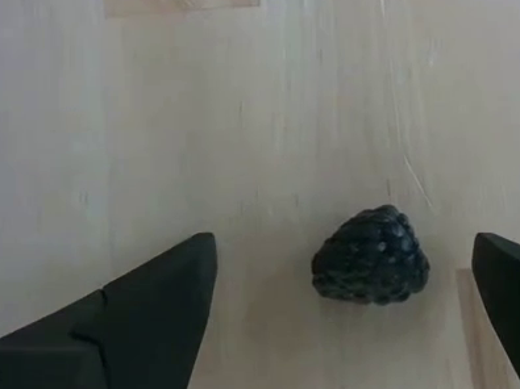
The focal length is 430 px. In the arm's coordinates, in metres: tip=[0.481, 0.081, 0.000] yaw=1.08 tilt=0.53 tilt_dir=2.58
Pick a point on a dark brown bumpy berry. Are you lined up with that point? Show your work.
Dark brown bumpy berry: pixel (373, 255)
Spot straight below the gripper: (356, 250)
Offset right in the image: about 0.002 m
Offset up in the image: about -0.001 m
Image right, in the arm's axes = (cos(yaw), sin(yaw)) = (cos(1.08), sin(1.08)) = (0.471, 0.882)
Image up, in the arm's axes = (-sin(yaw), cos(yaw)) = (-0.882, 0.471)
Move = offset right * image right + offset up * image up = 0.002 * (0.471, 0.882) + (-0.001) * (-0.882, 0.471) = (0.002, 0.001) m
Goal = tip + move = (0.481, 0.081) + (0.002, 0.001) = (0.483, 0.082) m
Length of the move = sqrt(0.002^2 + 0.001^2) = 0.002 m
Lined up (within 0.02 m)? 0.002 < 0.02, so yes
